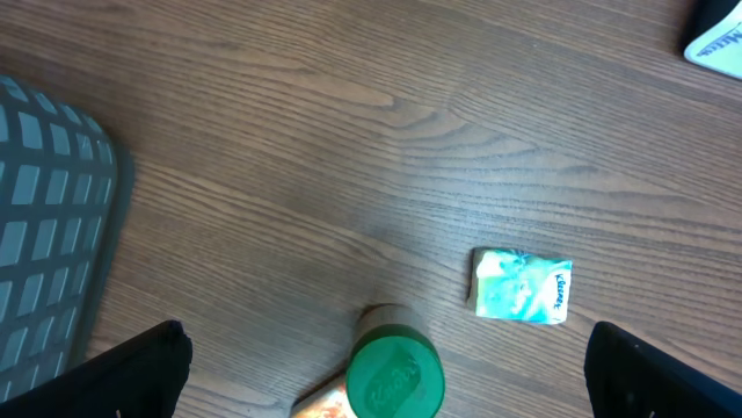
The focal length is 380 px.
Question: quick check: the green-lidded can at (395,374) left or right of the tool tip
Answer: right

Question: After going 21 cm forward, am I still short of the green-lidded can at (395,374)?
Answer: no

